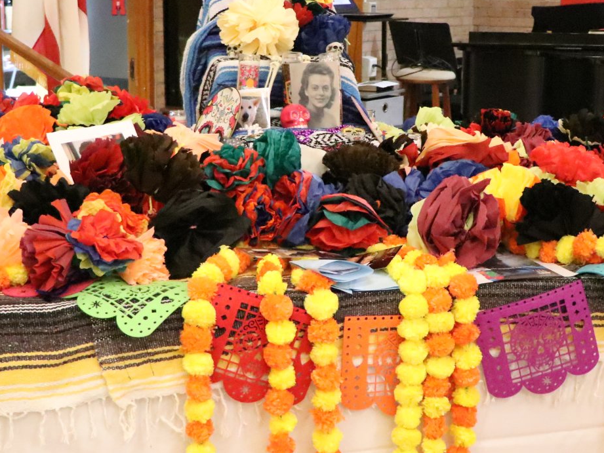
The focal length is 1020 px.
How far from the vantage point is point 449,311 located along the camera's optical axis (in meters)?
2.13

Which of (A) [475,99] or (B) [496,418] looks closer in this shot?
(B) [496,418]

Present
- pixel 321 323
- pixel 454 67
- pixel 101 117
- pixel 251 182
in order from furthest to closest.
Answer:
pixel 454 67, pixel 101 117, pixel 251 182, pixel 321 323

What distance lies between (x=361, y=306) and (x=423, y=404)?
24 centimetres

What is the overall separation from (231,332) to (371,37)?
6839 millimetres

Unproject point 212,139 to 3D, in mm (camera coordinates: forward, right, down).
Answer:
(2810, -245, -240)

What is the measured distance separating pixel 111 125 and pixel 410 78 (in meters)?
5.18

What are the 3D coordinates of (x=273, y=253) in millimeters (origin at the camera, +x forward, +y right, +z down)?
(2432, -67, 64)

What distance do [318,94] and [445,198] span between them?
1028 millimetres

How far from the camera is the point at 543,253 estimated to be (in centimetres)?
240

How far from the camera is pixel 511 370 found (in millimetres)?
2244

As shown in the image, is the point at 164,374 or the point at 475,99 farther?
the point at 475,99

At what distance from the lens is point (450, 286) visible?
2.12 m

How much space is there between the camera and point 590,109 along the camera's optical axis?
5812mm

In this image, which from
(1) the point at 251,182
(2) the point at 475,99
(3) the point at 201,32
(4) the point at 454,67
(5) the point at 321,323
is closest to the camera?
(5) the point at 321,323

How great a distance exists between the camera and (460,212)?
90.3 inches

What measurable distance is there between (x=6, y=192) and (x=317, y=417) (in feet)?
2.92

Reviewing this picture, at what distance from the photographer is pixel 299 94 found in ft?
10.7

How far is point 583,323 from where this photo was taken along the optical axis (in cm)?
227

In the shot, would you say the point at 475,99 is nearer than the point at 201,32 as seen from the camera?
No

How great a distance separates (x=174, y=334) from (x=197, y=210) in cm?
32

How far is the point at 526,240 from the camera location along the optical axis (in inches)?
97.2

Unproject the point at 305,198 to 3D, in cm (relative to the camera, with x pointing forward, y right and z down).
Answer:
(248, 1, -7)
